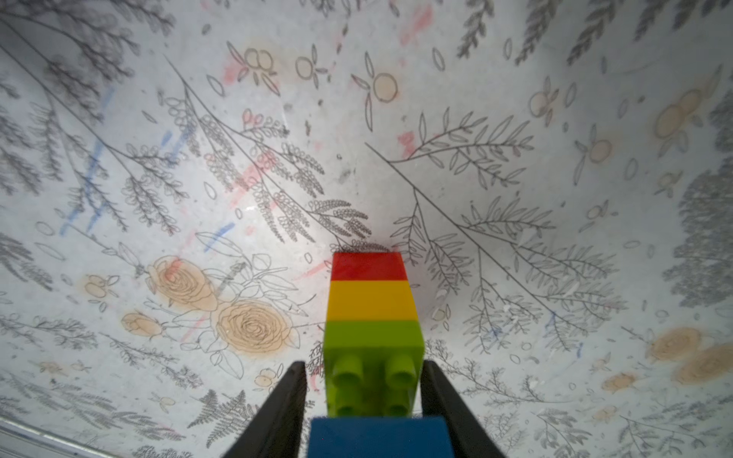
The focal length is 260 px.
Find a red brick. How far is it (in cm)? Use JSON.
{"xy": [366, 266], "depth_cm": 10.9}
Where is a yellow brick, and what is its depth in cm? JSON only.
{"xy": [370, 300], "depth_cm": 9.4}
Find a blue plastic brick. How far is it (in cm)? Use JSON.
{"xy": [381, 438], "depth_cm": 5.6}
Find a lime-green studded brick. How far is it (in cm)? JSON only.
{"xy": [372, 336], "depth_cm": 8.1}
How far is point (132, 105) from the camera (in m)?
0.088
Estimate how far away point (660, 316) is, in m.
0.145
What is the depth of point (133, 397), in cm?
16.3
